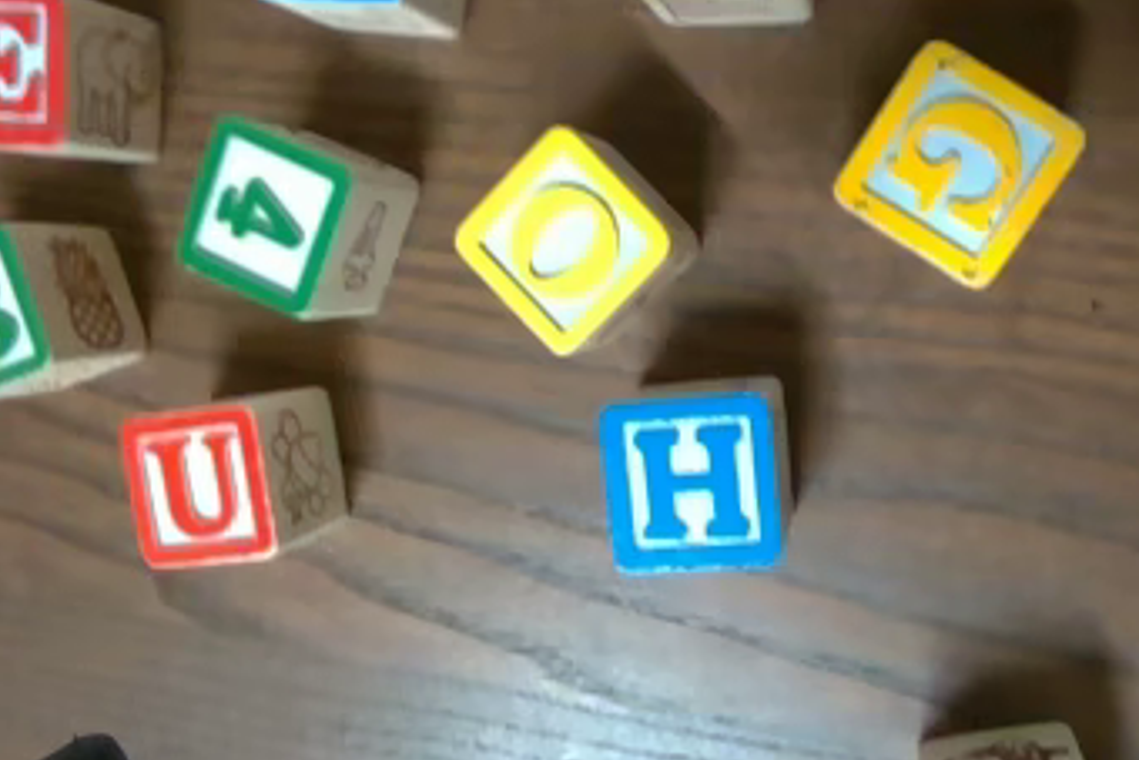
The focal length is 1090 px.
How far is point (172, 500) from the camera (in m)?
0.21
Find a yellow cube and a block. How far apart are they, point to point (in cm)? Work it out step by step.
Yellow cube: at (574, 239), depth: about 19.0 cm
Block: at (969, 152), depth: about 17.5 cm
Difference in the image plane: about 6.6 cm
Depth difference = 19.0 - 17.5 = 1.5 cm
Total distance = sqrt(difference in the image plane^2 + depth difference^2) = sqrt(6.6^2 + 1.5^2) = 6.8 cm
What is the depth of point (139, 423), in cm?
21.2
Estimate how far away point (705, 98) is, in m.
0.21
